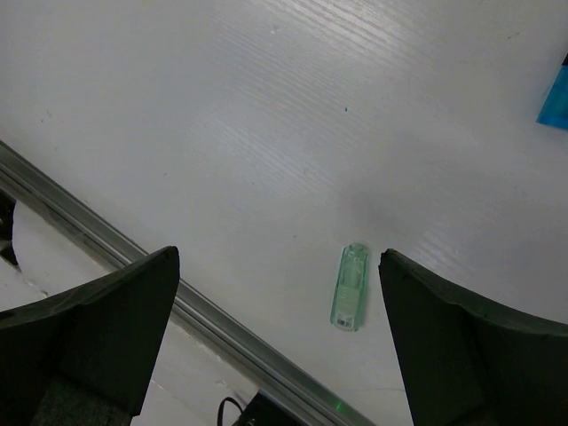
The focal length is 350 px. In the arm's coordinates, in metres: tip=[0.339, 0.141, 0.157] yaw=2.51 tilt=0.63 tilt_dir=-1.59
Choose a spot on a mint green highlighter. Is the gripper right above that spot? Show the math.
Mint green highlighter: pixel (348, 305)
Where the gripper would land: (356, 175)
Error right in the image ~ 0.004 m
Error up in the image ~ -0.114 m
Image right, in the arm's axes = (cos(yaw), sin(yaw)) = (cos(2.51), sin(2.51)) = (-0.807, 0.590)
Image up, in the arm's axes = (-sin(yaw), cos(yaw)) = (-0.590, -0.807)
Move = error right * image right + error up * image up = 0.004 * (-0.807, 0.590) + (-0.114) * (-0.590, -0.807) = (0.064, 0.094) m
New position = tip + move = (0.339, 0.141) + (0.064, 0.094) = (0.403, 0.235) m
Distance to move = sqrt(0.064**2 + 0.094**2) = 0.114 m
Lined up (within 0.02 m)? 0.114 >= 0.02, so no
